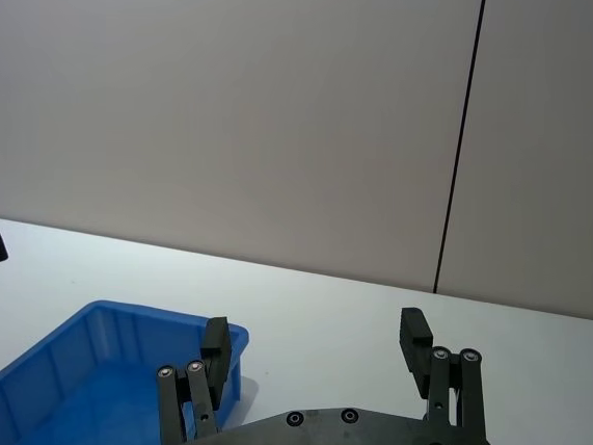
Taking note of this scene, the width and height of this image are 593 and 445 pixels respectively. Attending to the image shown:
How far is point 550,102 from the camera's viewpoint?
0.46 m

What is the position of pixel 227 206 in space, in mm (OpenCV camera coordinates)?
(-107, -25, 646)

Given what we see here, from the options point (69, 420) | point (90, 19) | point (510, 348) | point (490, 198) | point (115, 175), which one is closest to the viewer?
point (69, 420)

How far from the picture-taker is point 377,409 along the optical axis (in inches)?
15.67

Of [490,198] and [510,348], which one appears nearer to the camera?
[510,348]

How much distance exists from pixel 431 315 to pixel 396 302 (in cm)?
5.0

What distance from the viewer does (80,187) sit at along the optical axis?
71.7cm

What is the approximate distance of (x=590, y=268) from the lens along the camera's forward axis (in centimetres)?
51.7

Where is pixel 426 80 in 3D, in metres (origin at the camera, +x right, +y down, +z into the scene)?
(0.160, -0.175, 0.498)

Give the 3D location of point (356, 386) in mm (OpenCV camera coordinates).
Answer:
(63, 170, 424)

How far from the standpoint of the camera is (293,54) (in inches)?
21.03

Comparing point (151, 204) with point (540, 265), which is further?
point (151, 204)

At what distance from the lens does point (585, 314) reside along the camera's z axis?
0.54 meters

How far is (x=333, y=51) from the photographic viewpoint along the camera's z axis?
1.699 ft

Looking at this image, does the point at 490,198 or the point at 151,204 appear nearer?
the point at 490,198

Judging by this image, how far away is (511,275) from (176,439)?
1.800 ft

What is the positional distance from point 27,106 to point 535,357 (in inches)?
32.94

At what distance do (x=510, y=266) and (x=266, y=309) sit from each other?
1.102 feet

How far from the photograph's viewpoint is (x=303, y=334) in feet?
1.64

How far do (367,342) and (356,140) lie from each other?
0.858 ft

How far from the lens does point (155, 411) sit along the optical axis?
1.274 feet

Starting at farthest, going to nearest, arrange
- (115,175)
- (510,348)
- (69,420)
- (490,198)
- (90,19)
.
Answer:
(115,175) → (90,19) → (490,198) → (510,348) → (69,420)

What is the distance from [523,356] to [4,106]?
871mm
